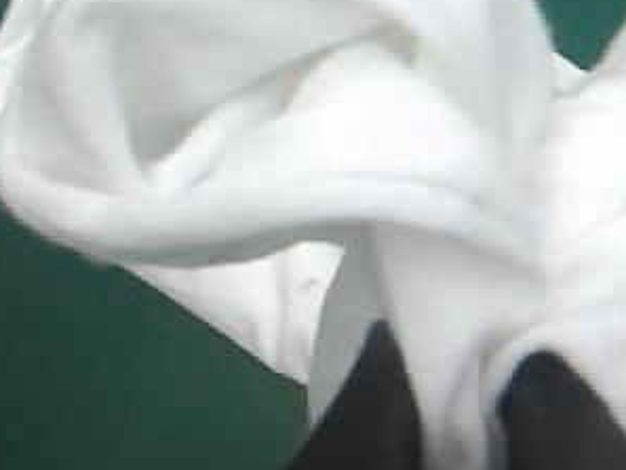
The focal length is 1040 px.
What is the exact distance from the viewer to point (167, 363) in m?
0.373

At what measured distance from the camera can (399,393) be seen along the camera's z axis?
0.101m

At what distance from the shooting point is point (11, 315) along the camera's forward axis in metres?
0.416

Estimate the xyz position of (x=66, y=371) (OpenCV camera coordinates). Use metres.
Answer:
(-0.087, 0.048, 0.396)

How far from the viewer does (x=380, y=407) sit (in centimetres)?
9.8

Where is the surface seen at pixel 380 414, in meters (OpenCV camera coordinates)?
(0.006, 0.016, 0.097)

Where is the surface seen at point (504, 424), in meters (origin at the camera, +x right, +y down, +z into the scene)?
(0.018, 0.018, 0.100)

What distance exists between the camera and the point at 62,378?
0.397 metres

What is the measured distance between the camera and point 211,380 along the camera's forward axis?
14.26 inches

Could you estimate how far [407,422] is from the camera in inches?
3.78

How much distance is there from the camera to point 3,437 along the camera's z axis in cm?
40.7

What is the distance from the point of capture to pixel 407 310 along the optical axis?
4.30 inches
